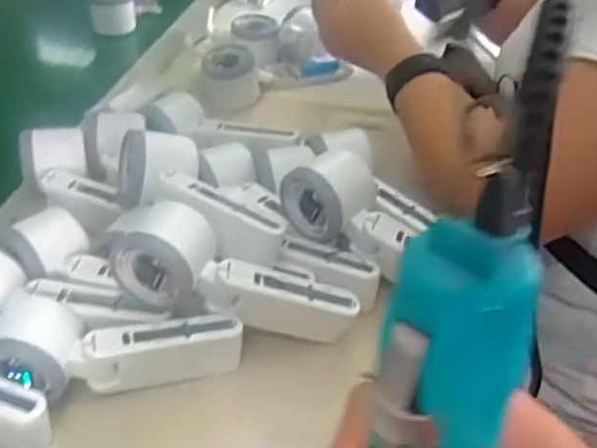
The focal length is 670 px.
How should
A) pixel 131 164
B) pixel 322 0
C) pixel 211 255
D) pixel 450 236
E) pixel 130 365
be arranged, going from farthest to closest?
1. pixel 322 0
2. pixel 131 164
3. pixel 211 255
4. pixel 130 365
5. pixel 450 236

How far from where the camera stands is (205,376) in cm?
45.0

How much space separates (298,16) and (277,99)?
0.112 metres

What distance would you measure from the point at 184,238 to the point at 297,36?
419 mm

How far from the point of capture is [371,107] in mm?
754

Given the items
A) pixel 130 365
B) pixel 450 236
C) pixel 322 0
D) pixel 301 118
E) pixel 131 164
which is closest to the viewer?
pixel 450 236

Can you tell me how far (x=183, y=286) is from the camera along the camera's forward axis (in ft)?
1.417

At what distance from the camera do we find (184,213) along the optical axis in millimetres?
459

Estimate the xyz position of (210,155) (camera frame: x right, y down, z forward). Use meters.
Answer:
(-0.076, -0.058, 0.580)

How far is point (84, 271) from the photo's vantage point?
47.1cm

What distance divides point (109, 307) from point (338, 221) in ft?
0.566

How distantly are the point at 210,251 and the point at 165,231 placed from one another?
0.035m

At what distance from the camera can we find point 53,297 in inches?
17.86

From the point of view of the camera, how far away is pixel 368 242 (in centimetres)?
49.2

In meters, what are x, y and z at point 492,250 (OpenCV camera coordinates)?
(0.045, 0.006, 0.159)

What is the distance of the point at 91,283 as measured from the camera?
46.4 centimetres

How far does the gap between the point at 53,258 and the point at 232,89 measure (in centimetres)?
32.4

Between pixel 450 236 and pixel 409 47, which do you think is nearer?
pixel 450 236

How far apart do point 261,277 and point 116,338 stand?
10.1 cm

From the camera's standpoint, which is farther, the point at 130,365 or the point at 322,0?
the point at 322,0

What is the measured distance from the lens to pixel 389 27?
0.639 metres

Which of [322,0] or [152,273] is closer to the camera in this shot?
[152,273]

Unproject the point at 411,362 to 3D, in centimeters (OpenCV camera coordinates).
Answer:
(2.7, 3.4, 16.3)
